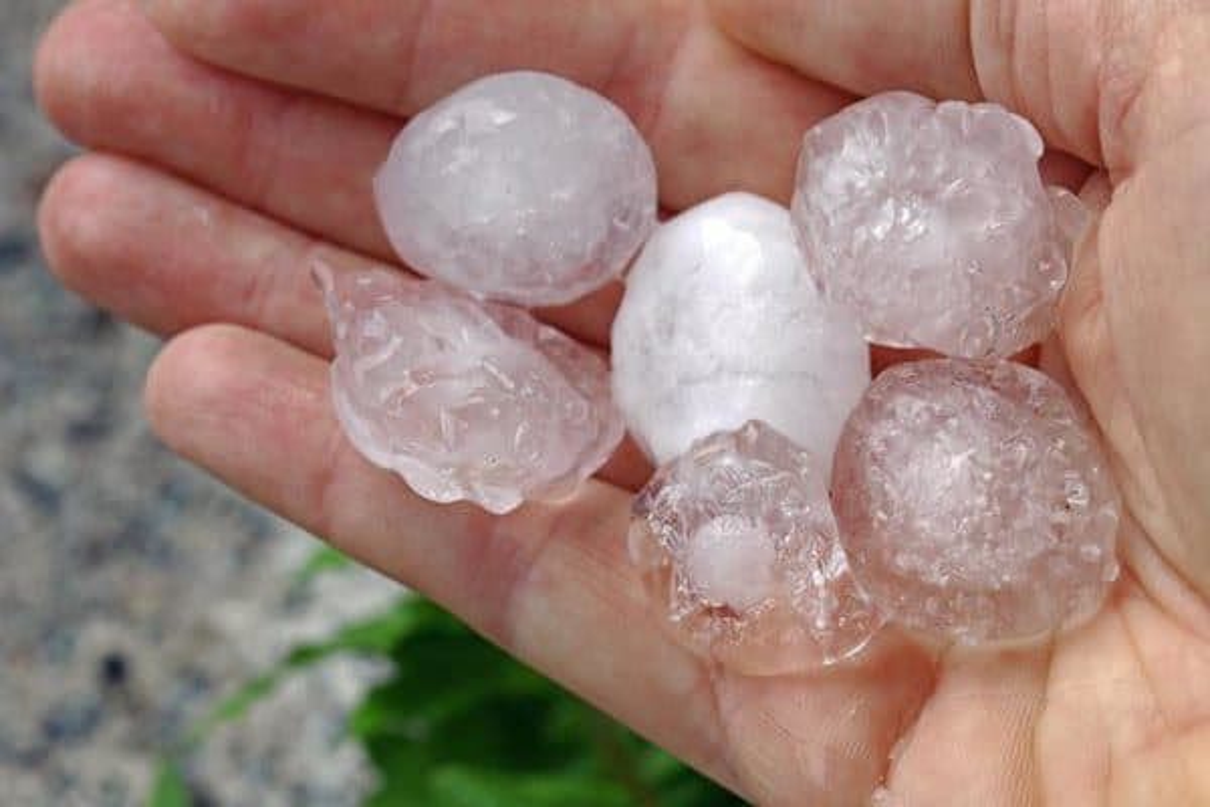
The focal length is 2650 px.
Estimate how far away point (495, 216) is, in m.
0.28
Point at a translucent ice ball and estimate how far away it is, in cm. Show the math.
Pixel: (934, 224)
Edge pixels: (807, 134), (1053, 309)
Span in pixels = √((1053 - 807)² + (309 - 134)²) = 302 px
Real span ≈ 3.1 cm
Distance from the camera = focal length × real span / span in pixels = 2650 × 3.1 / 302 = 27.2 cm
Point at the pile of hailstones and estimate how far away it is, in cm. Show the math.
Pixel: (747, 364)
Edge pixels: (323, 267), (1110, 485)
Span in pixels = √((1110 - 323)² + (485 - 267)²) = 817 px
Real span ≈ 8.4 cm
Distance from the camera = focal length × real span / span in pixels = 2650 × 8.4 / 817 = 27.2 cm
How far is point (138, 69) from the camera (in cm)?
30.8
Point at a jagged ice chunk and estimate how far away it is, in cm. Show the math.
Pixel: (462, 392)
Edge pixels: (329, 315), (603, 460)
Span in pixels = √((603 - 329)² + (460 - 315)²) = 310 px
Real span ≈ 3.2 cm
Distance from the camera = focal length × real span / span in pixels = 2650 × 3.2 / 310 = 27.4 cm
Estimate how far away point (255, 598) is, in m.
0.40
